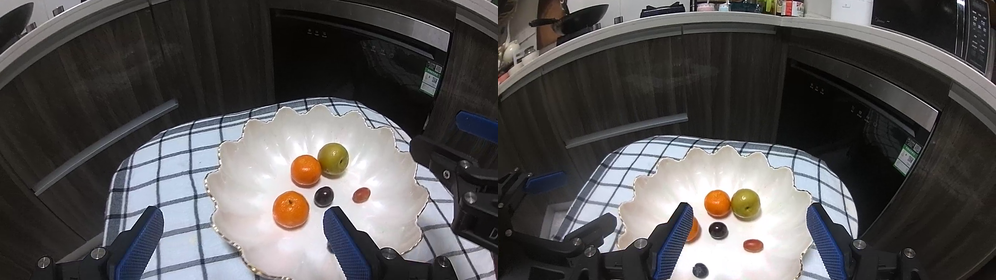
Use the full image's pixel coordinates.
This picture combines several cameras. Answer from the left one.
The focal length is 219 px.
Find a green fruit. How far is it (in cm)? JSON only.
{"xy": [333, 158], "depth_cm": 29.0}
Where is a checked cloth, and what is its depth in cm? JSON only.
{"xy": [182, 177], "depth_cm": 35.1}
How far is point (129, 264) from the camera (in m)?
0.067
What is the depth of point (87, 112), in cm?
49.3
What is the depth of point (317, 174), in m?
0.291
